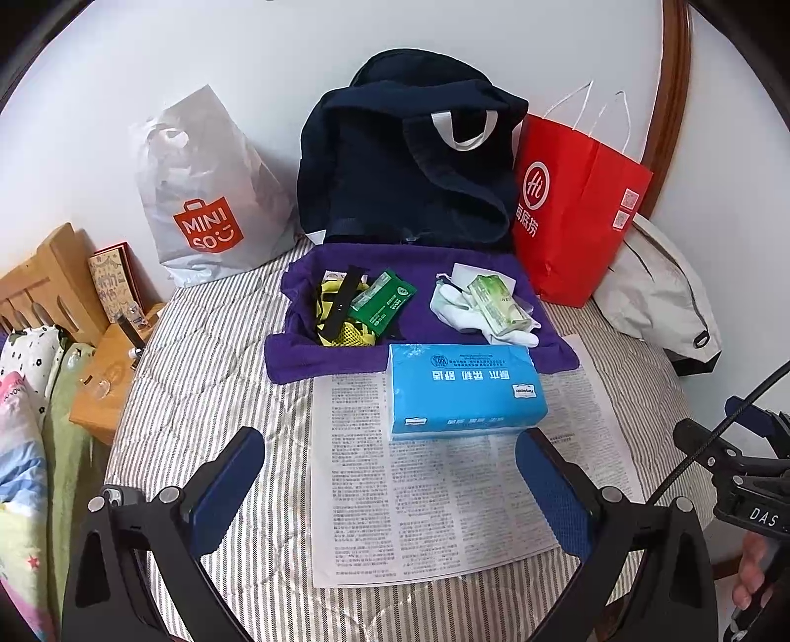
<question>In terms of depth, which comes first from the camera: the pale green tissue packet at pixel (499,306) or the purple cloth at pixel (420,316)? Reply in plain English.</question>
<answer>Looking at the pale green tissue packet at pixel (499,306) and the purple cloth at pixel (420,316), the camera sits closer to the pale green tissue packet.</answer>
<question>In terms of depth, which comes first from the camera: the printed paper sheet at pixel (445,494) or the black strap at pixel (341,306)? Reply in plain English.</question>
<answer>Looking at the printed paper sheet at pixel (445,494) and the black strap at pixel (341,306), the camera sits closer to the printed paper sheet.</answer>
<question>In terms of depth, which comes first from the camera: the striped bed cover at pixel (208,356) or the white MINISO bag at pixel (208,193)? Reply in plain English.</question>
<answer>Looking at the striped bed cover at pixel (208,356) and the white MINISO bag at pixel (208,193), the camera sits closer to the white MINISO bag.</answer>
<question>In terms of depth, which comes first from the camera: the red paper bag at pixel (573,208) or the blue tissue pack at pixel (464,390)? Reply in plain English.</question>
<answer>Looking at the red paper bag at pixel (573,208) and the blue tissue pack at pixel (464,390), the camera sits closer to the blue tissue pack.</answer>
